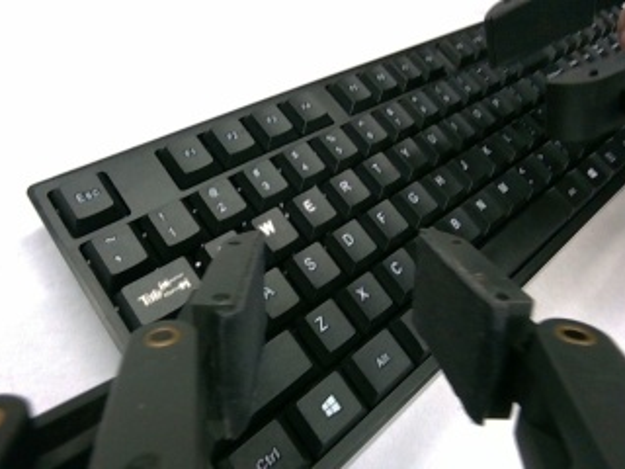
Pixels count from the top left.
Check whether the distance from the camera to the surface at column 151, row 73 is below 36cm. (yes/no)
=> Yes
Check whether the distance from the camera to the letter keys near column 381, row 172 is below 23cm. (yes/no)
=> Yes
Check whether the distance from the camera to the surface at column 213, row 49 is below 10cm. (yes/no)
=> No
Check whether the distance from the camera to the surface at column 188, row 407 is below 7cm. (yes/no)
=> Yes
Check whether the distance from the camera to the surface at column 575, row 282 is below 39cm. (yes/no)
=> Yes
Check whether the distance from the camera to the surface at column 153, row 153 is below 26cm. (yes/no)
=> Yes
